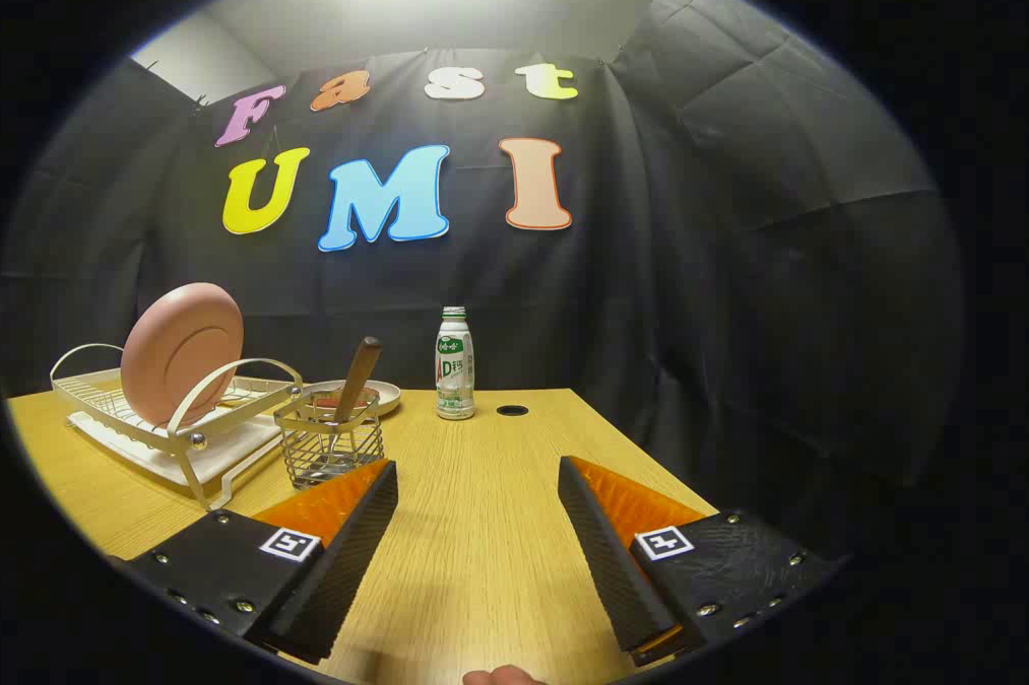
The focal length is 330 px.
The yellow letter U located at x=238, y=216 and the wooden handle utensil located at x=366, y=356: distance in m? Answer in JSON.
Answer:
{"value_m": 0.931}
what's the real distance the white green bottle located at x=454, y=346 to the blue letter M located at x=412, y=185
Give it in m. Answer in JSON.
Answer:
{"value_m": 0.497}
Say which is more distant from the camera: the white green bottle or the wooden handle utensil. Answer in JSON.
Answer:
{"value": "white green bottle"}
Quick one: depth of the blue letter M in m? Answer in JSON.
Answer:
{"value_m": 0.712}
